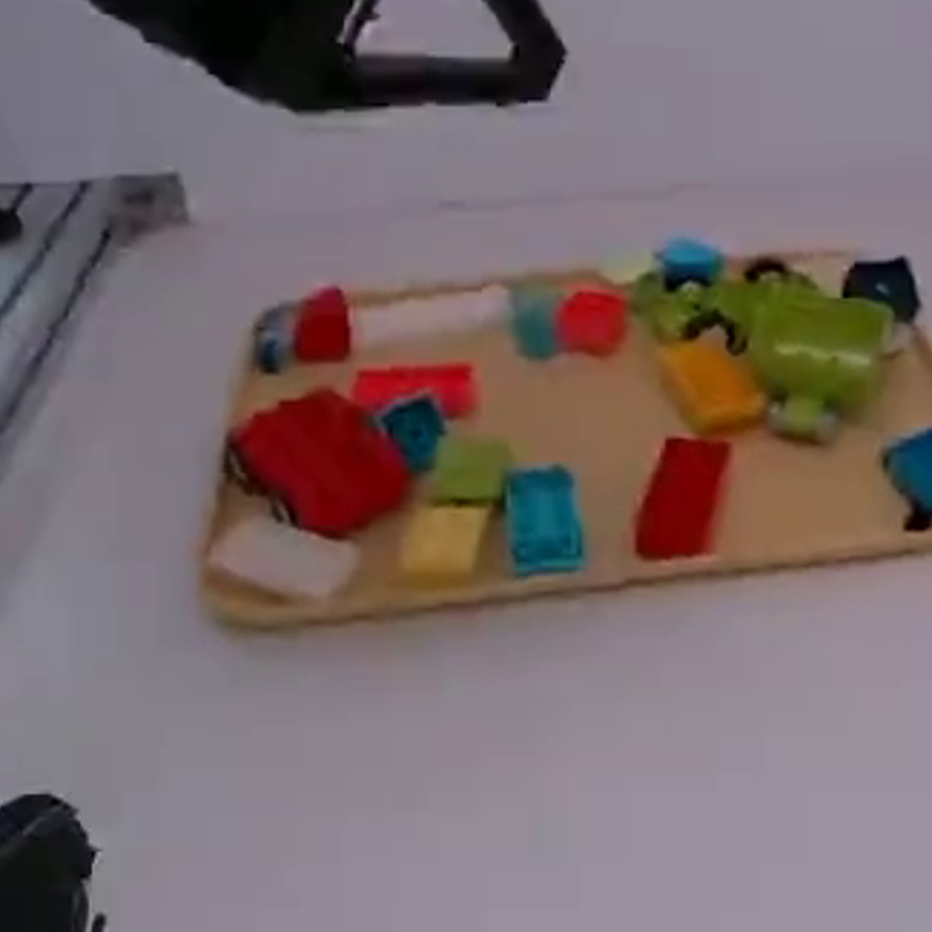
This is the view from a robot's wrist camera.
Quick check: the pale yellow block at 443,534 wider than 2 centimeters? (Y/N)
=> Y
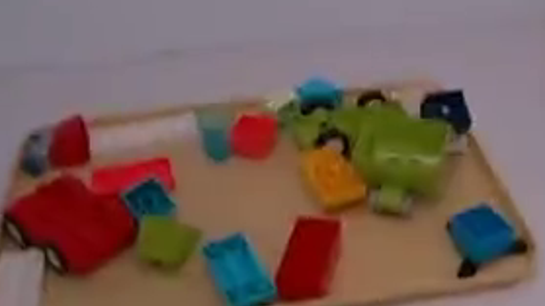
Quick check: the car at 81,229 wider than 10 centimeters? (Y/N)
=> N
